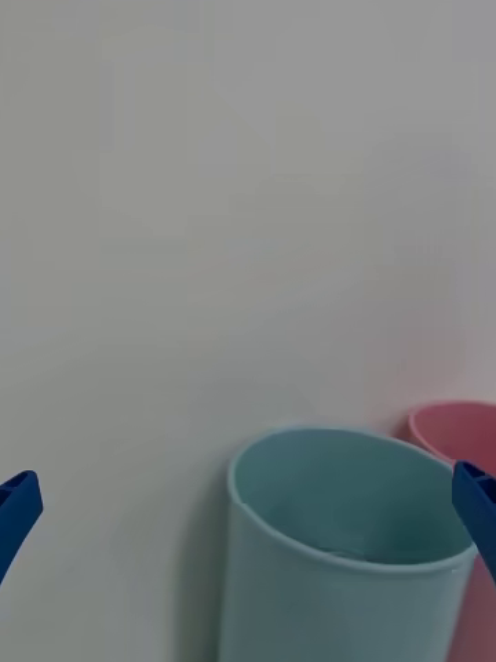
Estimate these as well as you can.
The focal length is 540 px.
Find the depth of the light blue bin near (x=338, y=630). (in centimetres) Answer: 28.8 cm
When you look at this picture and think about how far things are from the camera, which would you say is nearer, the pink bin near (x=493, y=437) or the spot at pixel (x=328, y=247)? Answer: the spot at pixel (x=328, y=247)
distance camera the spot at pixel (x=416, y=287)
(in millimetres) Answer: 454 mm
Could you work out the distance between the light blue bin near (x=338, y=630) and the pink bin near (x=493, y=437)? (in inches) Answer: 11.7 in
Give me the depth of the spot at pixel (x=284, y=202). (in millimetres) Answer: 368 mm
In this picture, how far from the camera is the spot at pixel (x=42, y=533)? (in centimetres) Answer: 34.0 cm
